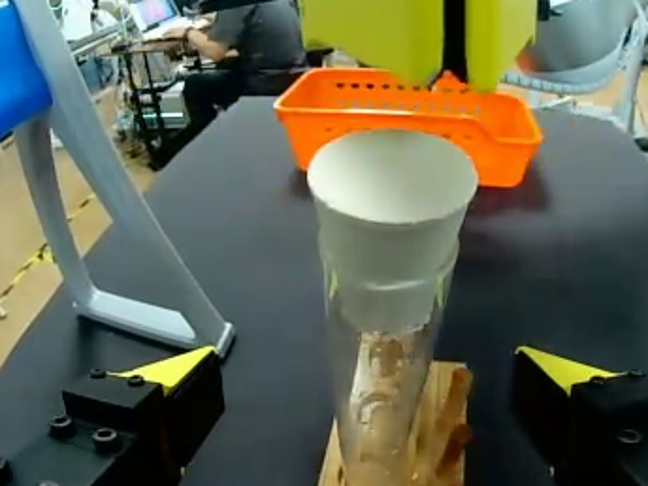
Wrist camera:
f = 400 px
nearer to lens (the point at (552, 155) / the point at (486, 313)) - The point at (486, 313)
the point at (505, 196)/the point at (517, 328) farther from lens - The point at (505, 196)
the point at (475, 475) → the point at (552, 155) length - 43 cm
